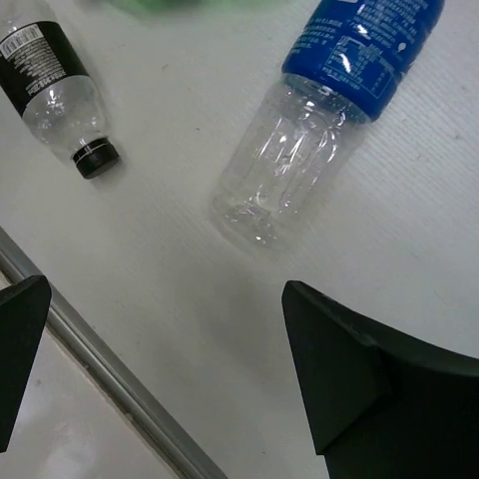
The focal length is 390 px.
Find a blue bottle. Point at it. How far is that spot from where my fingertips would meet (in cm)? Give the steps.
Where the fingertips would meet: pixel (165, 289), depth ≈ 14.9 cm
Blue bottle: pixel (357, 47), depth ≈ 20.0 cm
Forward = object depth - fingertip depth = 20.0 - 14.9 = 5.1 cm
Right of the fingertips ≈ 9.7 cm
Down from the fingertips ≈ -11.9 cm
Distance = sqrt(forward^2 + right^2 + down^2) = sqrt(5.1^2 + 9.7^2 + (-11.9)^2) = 16.2 cm
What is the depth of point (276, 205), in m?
0.286
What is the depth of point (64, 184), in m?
0.338
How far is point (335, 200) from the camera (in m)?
0.273
